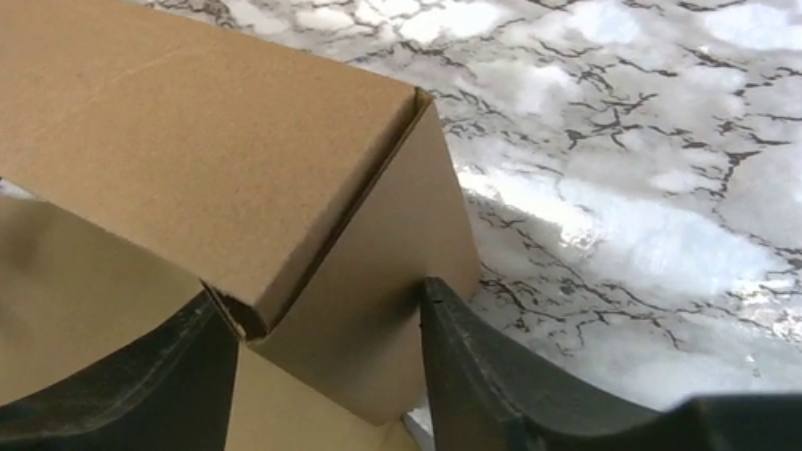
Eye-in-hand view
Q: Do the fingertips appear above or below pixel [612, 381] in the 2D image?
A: Above.
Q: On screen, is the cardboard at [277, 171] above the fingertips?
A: Yes.
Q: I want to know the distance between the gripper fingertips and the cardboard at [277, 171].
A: 4.7 cm.
